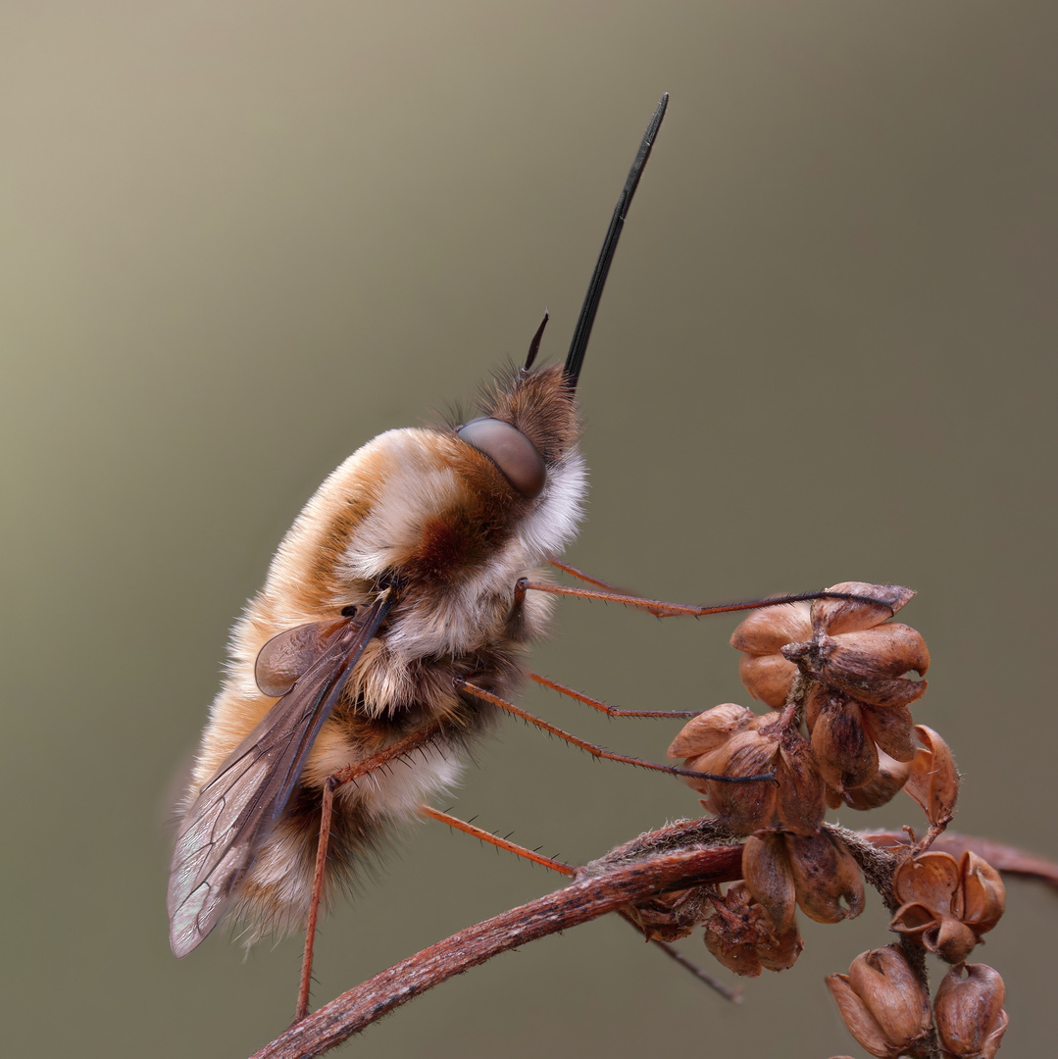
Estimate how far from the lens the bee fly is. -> 1.0 in
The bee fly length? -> 0.7 in
